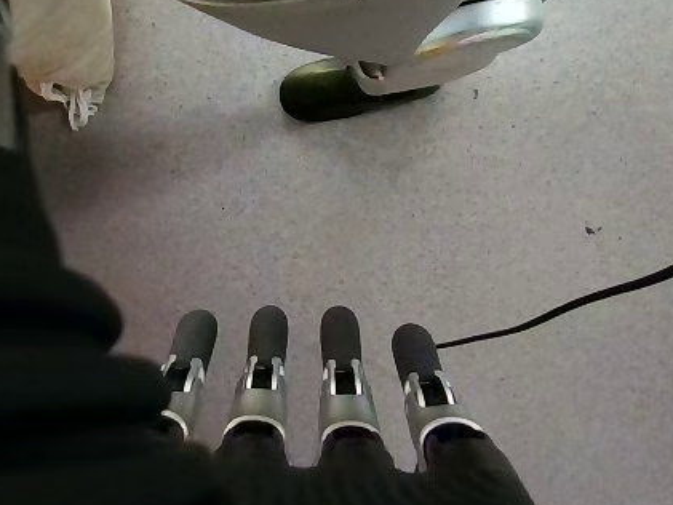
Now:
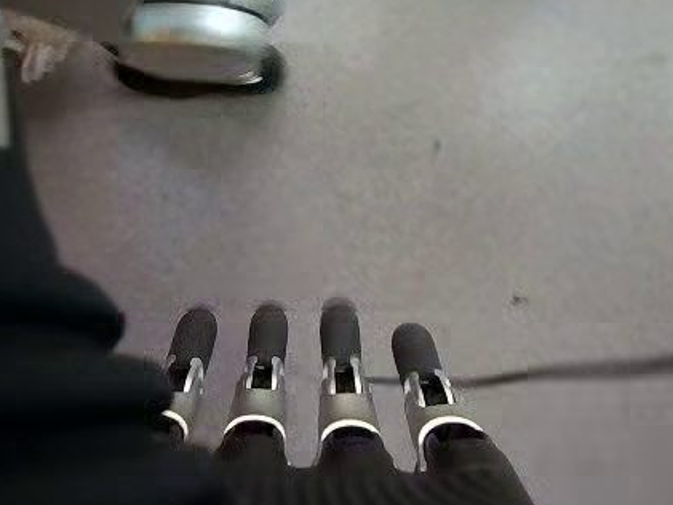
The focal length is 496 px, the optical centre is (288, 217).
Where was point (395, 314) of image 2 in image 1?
[470, 269]
